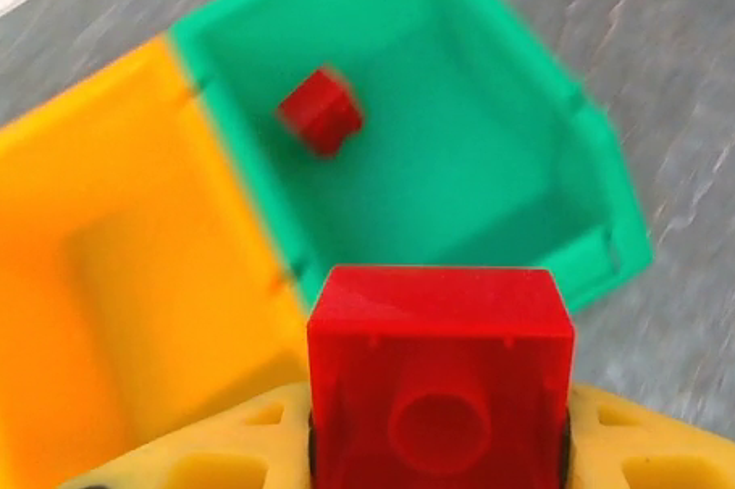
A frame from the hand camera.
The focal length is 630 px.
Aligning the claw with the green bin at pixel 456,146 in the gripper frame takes 0.2 inches to the right and 1.8 inches down.
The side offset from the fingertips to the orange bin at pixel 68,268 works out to 7.3 inches to the left.
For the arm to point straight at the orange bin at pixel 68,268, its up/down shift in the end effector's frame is 4.0 inches down.
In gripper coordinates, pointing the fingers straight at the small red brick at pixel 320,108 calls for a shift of 2.3 inches to the left and 1.0 inches down.
